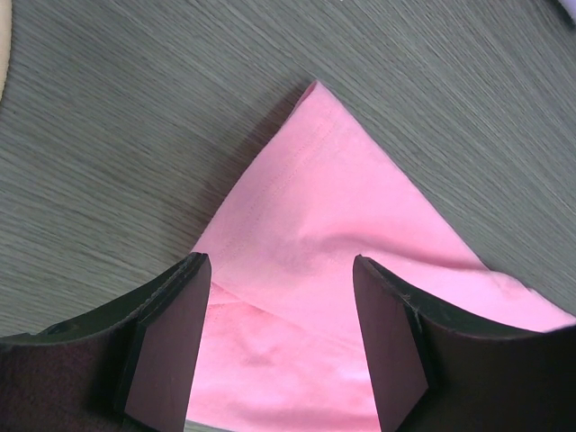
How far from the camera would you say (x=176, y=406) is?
4.08 inches

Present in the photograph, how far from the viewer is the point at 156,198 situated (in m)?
0.192

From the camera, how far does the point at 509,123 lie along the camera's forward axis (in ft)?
0.926

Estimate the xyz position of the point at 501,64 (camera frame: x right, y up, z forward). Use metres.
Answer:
(0.162, 0.117, 0.266)

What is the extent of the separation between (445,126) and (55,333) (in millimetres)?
264

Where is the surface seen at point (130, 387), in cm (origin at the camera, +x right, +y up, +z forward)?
(-3.3, -3.5, 7.2)

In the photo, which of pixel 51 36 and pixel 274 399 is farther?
pixel 274 399

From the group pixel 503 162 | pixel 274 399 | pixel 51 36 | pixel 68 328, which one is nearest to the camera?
pixel 68 328

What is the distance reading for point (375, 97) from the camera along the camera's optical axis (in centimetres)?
23.1

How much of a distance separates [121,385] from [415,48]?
0.251 metres

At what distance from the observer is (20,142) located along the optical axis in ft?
0.537

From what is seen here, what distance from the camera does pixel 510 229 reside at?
30.7 cm

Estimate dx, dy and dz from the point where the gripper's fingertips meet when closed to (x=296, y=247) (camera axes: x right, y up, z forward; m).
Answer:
(0.008, 0.001, 0.056)

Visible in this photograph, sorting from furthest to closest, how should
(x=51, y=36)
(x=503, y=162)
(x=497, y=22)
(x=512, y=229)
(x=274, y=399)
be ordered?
(x=512, y=229)
(x=503, y=162)
(x=497, y=22)
(x=274, y=399)
(x=51, y=36)

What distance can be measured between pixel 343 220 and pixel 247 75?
0.338ft

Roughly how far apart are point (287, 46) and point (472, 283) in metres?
0.210

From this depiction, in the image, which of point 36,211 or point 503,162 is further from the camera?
point 503,162

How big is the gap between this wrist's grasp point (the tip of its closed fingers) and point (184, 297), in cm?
4.9

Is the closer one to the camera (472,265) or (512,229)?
(472,265)

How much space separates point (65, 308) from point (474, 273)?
267mm

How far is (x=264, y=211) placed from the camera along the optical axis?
0.194 m

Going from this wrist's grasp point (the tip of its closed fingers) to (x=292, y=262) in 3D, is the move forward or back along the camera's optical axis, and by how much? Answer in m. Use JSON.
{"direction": "forward", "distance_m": 0.055}

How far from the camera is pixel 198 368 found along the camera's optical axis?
208 mm

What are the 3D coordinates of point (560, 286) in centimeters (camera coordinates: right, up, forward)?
(27.5, -7.0, 35.3)

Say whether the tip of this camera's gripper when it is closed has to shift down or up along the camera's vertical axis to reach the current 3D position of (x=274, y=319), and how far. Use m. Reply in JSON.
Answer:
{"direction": "down", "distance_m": 0.047}

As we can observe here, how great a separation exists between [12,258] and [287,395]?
0.590ft

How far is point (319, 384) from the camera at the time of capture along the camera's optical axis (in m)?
0.249
